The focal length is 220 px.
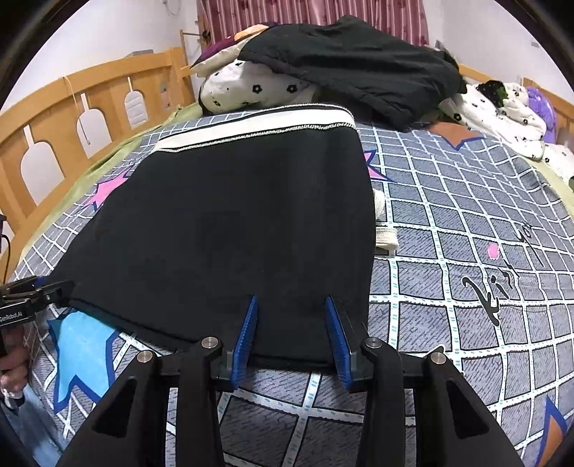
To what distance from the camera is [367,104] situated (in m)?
0.346

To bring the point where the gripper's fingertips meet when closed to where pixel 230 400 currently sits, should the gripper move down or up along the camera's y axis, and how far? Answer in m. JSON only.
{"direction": "down", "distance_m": 0.045}

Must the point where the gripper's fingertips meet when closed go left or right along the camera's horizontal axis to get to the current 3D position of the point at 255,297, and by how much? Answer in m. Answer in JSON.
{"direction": "left", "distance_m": 0.020}

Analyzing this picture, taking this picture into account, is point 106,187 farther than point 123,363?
Yes

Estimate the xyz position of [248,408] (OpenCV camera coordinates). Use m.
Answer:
(-0.022, 0.084, 0.089)

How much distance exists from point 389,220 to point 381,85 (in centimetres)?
34.1

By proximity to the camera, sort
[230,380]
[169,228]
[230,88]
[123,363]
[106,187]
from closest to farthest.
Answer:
[230,380] → [123,363] → [169,228] → [106,187] → [230,88]

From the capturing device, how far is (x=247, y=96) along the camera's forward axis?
0.508 meters

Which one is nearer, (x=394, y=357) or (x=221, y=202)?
(x=394, y=357)

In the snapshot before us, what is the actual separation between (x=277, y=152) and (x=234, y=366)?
0.167m

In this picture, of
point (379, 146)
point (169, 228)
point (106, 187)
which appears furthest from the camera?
point (106, 187)

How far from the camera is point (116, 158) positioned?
1.657ft

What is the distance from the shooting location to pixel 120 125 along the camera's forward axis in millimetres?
568

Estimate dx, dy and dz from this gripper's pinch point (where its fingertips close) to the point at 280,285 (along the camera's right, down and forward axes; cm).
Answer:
(-0.7, -1.4, -0.7)

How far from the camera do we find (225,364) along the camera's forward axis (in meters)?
0.067

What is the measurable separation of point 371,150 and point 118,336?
0.369 metres

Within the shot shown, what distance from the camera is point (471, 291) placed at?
0.123 m

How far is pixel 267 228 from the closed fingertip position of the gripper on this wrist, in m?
0.051

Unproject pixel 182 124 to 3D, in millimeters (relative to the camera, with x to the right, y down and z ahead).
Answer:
(-304, -336, 496)

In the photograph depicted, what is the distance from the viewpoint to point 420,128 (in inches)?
14.71

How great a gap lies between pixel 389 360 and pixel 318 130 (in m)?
0.194

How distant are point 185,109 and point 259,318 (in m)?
1.146

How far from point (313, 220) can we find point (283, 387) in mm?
99

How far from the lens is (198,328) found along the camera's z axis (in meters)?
0.110

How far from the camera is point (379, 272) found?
146 mm

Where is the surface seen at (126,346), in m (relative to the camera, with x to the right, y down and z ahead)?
(-0.118, 0.072, 0.113)

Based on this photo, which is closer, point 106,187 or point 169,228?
point 169,228
